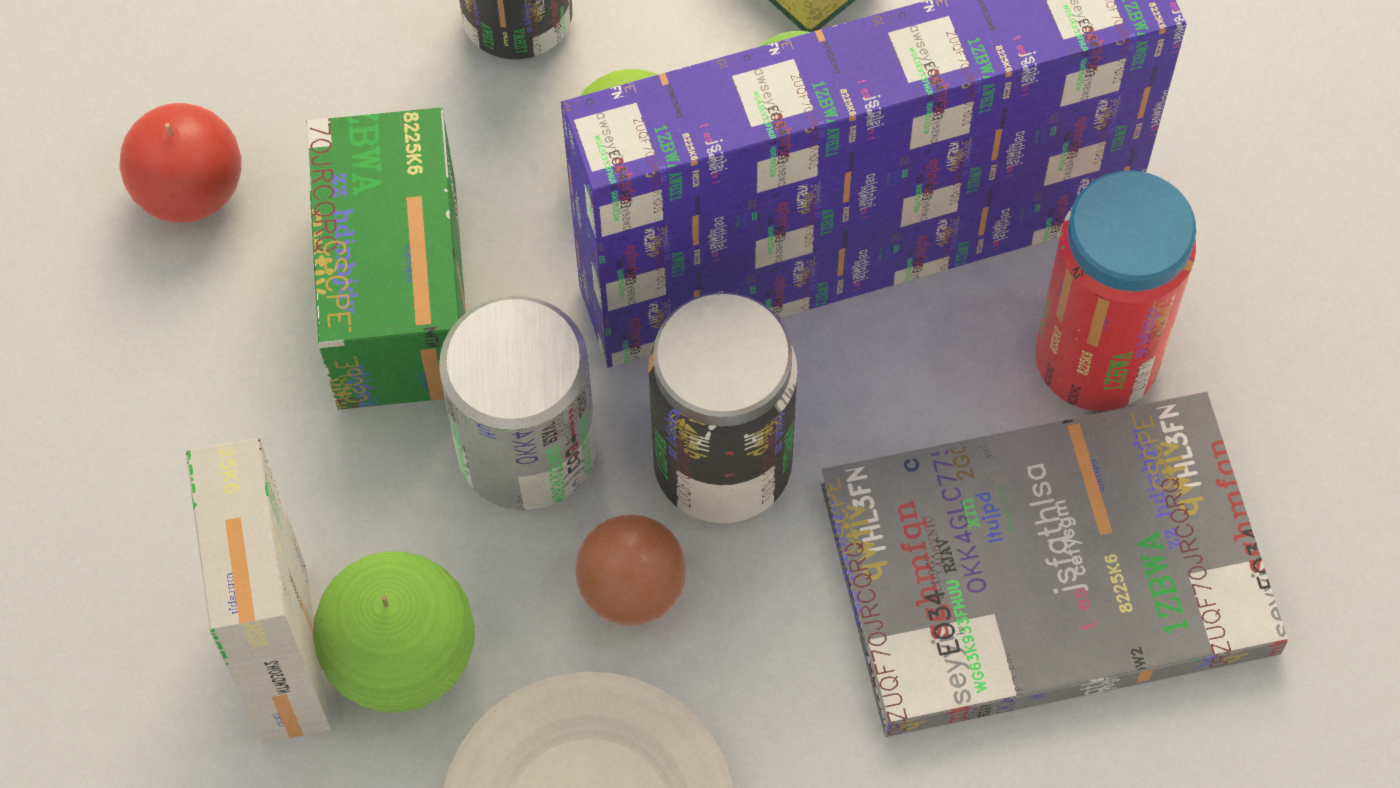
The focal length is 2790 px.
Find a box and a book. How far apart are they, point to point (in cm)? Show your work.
Box: at (384, 253), depth ≈ 144.5 cm
Book: at (1050, 563), depth ≈ 143.3 cm
Gap in the image plane ≈ 37.8 cm
Depth gap = 144.5 - 143.3 = 1.2 cm
Distance = √(gap in the image plane² + depth gap²) = √(37.8² + 1.2²) = 37.8 cm
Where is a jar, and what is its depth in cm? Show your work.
Pixel: (722, 407)
Edge pixels: (650, 407), (794, 407)
Apparent size = 794 - 650 = 144 px
Real size ≈ 7.1 cm
Depth = focal length × real size / apparent size = 2790 × 7.1 / 144 = 137.6 cm
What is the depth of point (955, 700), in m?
1.40
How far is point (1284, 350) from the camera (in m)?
1.51
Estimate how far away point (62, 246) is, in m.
1.54
